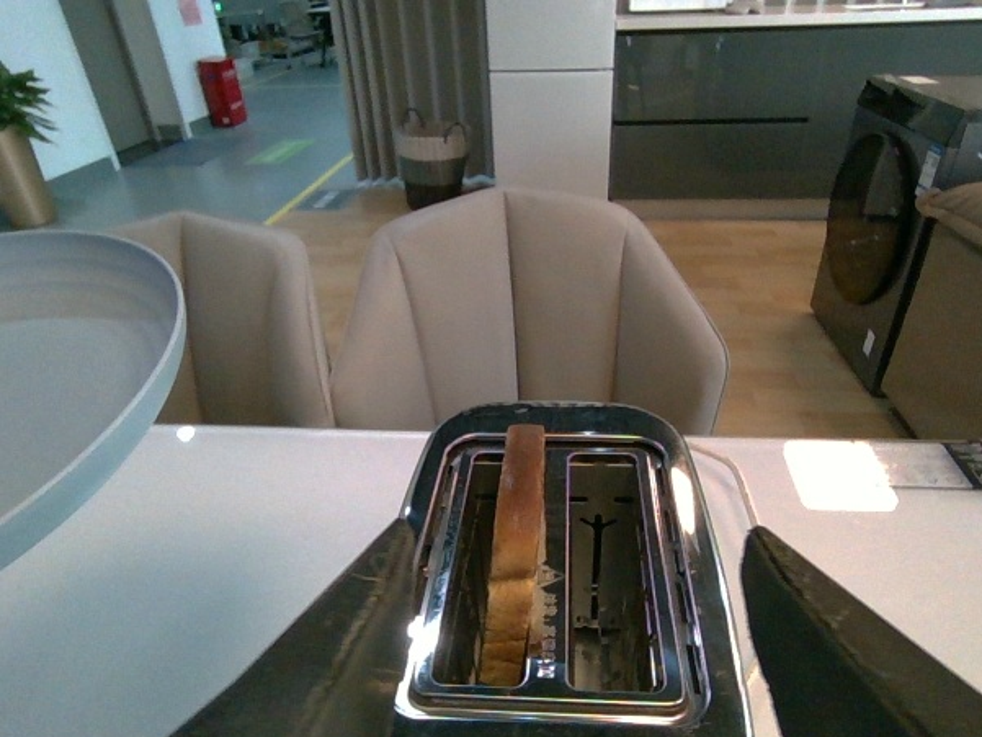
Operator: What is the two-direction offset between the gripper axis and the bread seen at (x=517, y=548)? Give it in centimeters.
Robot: You'd move 1cm left and 12cm down.
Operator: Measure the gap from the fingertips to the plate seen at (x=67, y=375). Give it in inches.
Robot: That's about 9in.
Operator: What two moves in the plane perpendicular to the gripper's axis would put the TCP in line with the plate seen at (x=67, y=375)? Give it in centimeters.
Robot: Go 19cm left and 5cm down.
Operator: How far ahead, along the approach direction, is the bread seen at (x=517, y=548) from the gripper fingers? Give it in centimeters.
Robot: 12cm forward.
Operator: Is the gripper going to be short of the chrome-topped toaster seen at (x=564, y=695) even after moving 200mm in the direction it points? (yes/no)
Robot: No.
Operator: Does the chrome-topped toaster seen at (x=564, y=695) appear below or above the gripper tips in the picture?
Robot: The chrome-topped toaster seen at (x=564, y=695) appears below the gripper tips in the picture.
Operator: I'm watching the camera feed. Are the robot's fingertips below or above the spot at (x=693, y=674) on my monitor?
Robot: The robot's fingertips appear above the spot at (x=693, y=674) in the picture.
